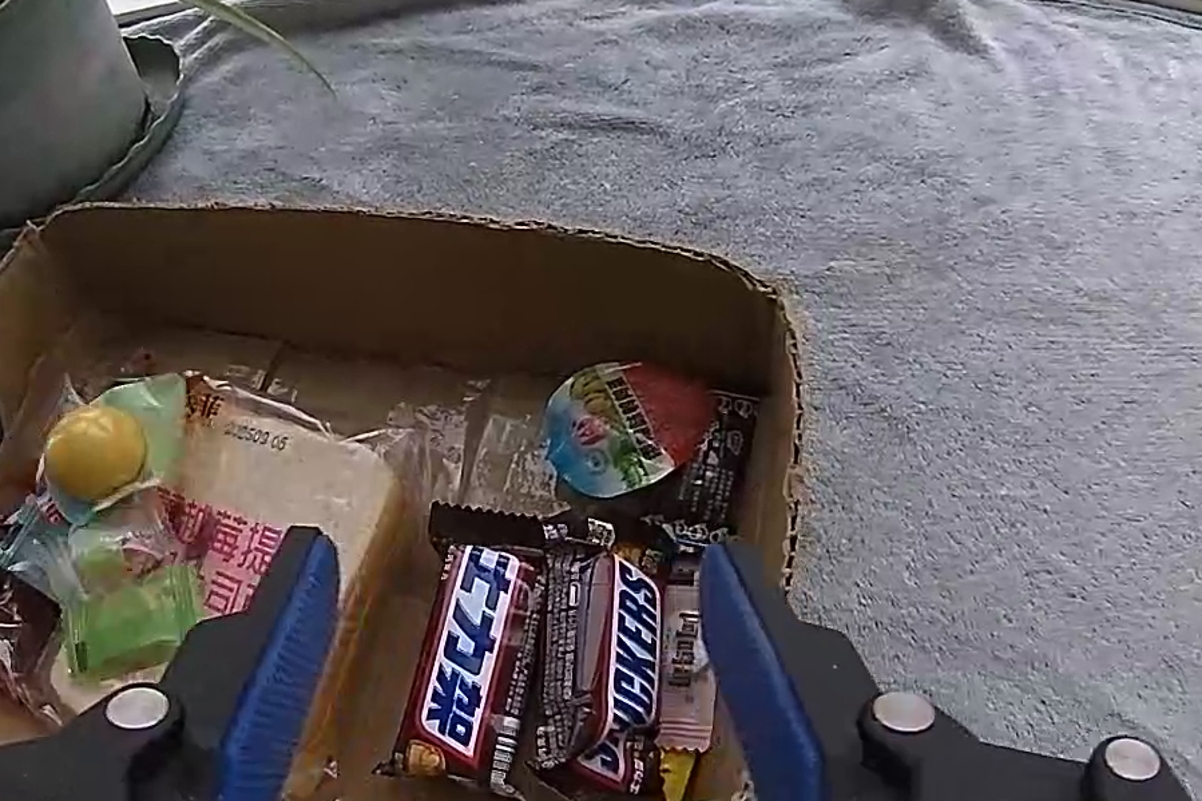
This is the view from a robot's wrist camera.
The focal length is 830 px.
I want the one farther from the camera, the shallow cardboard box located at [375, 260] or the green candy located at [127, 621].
The shallow cardboard box is the farther one.
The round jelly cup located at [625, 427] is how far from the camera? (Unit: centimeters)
Somewhere near 22.1 cm.
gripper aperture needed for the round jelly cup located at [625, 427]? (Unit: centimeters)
Maybe 4.6 cm.
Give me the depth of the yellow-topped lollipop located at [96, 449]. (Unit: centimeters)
Depth: 20.4 cm.
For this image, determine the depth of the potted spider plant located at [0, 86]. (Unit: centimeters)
The depth is 29.3 cm.
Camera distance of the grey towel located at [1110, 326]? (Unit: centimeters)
It's roughly 23.7 cm from the lens.
